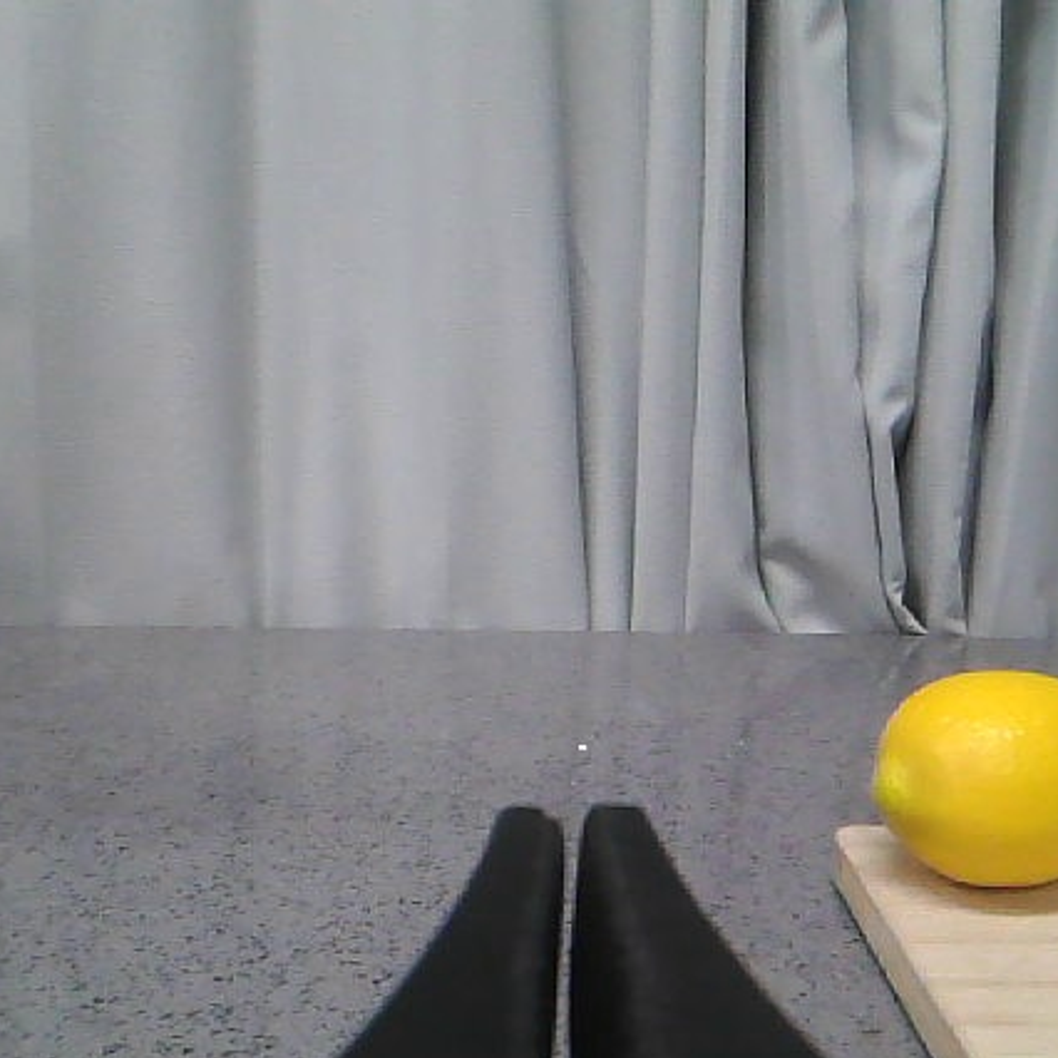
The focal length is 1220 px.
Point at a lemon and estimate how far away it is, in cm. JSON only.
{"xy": [1009, 771], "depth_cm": 35.4}
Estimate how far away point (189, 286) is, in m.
0.69
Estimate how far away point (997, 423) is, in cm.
73.5
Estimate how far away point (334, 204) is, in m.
0.71
